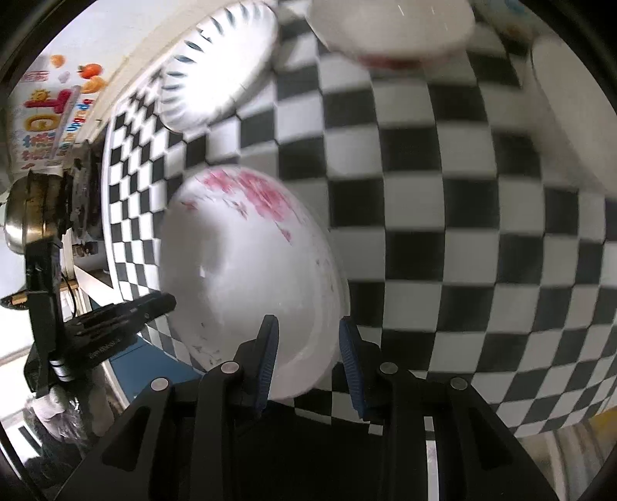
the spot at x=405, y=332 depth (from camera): 16 cm
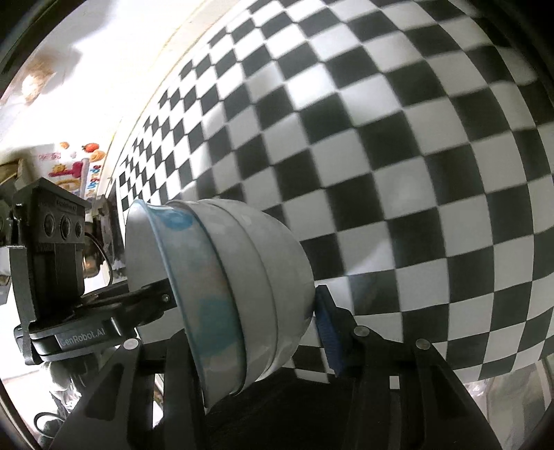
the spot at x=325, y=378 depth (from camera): 19 cm
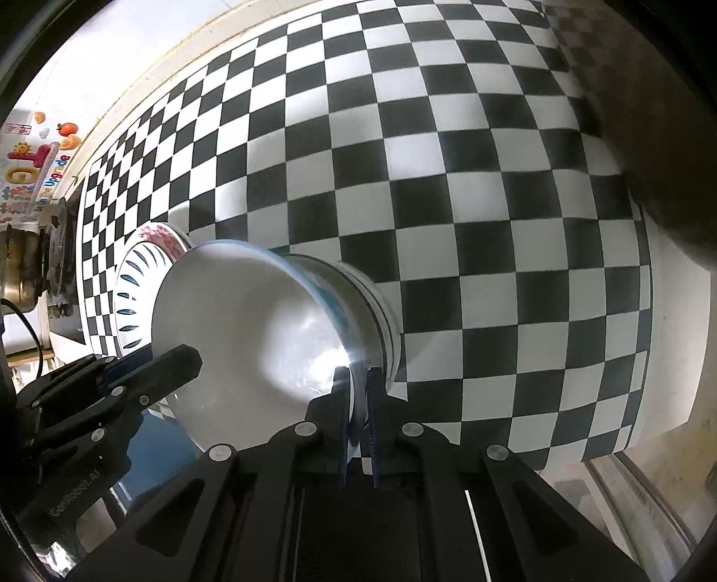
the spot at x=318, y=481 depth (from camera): 6 cm
